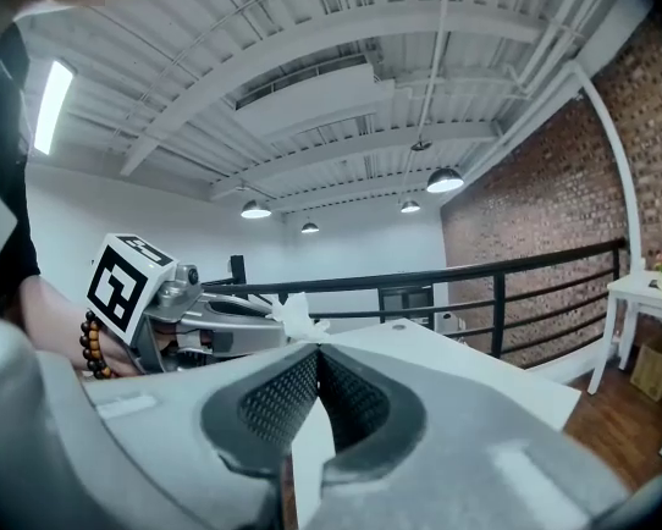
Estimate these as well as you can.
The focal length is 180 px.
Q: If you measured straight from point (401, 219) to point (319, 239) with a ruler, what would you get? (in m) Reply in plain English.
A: The actual distance between point (401, 219) and point (319, 239) is close to 2.715 m.
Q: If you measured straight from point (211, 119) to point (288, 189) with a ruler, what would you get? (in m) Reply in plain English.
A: The actual distance between point (211, 119) and point (288, 189) is close to 2.860 m.
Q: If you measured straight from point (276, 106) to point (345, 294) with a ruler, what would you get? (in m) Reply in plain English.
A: The actual distance between point (276, 106) and point (345, 294) is close to 5.297 m.
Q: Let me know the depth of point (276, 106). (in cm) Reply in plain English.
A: From where the picture was taken, point (276, 106) is about 140.6 cm away.
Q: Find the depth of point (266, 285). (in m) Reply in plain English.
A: The z-distance from the camera to point (266, 285) is 1.277 m.
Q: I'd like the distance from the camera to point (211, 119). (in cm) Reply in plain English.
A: Relative to the camera, point (211, 119) sits at a depth of 164.7 cm.
